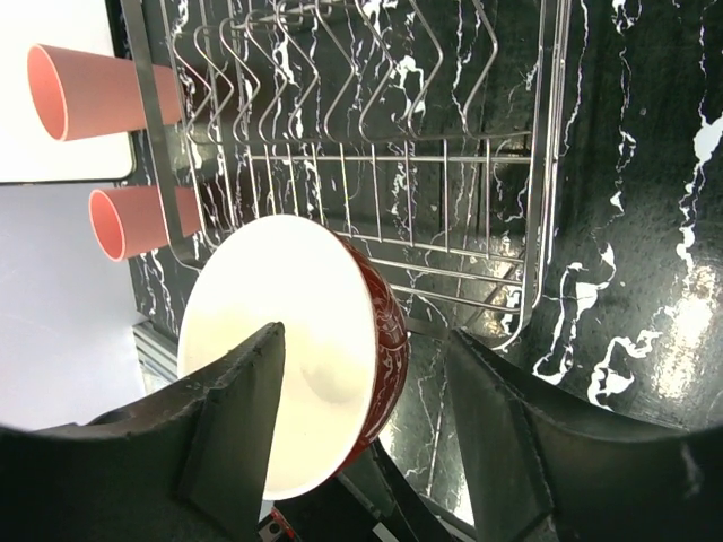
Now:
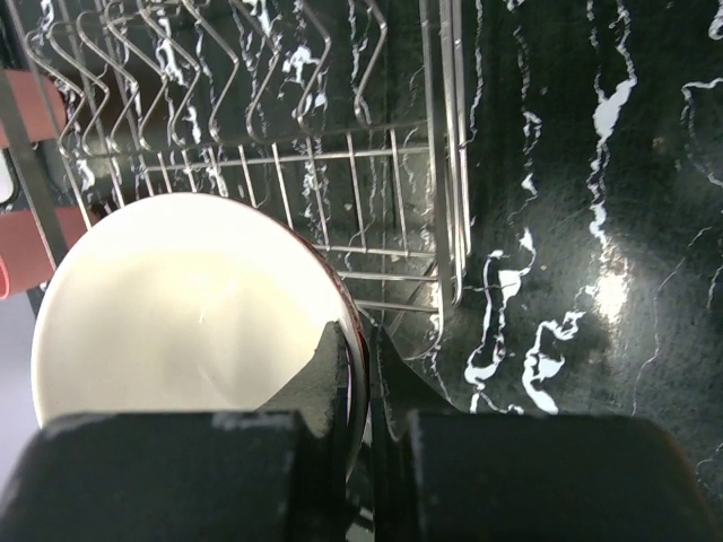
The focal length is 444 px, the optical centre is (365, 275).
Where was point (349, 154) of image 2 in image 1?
[443, 159]
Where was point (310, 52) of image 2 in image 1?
[415, 61]
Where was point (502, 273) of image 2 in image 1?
[579, 285]
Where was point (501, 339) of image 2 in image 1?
[570, 349]
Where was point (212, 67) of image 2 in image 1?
[321, 69]
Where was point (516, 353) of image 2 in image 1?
[584, 366]
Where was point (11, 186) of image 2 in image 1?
[131, 163]
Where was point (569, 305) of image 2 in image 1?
[646, 324]
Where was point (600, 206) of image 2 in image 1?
[689, 228]
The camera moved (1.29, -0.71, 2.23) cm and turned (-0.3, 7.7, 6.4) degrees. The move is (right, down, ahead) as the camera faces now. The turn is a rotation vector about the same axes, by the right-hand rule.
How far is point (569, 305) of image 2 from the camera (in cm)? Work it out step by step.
Same point in image 1: (646, 324)
Lens distortion: small
Corrected for the turn = (646, 324) rotated by (0.3, -7.7, -6.4) degrees = (572, 292)
Disparity in y = 292 − 305 = -13 px
Pixels from centre = 292 − 275 = 17 px
Depth = (focal length × move down − pixels from centre × move ahead) / disparity = (444 × (-0.71) − 17 × 2.23) / (-13) = (-315.24 − 37.91) / (-13) = -353.15 / (-13) = 27.2 cm
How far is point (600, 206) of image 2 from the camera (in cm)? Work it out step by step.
Same point in image 1: (689, 228)
Lens distortion: small
Corrected for the turn = (689, 228) rotated by (0.3, -7.7, -6.4) degrees = (599, 200)
Disparity in y = 200 − 206 = -6 px, too small to triangulate
Depth ≈ 23.7 cm
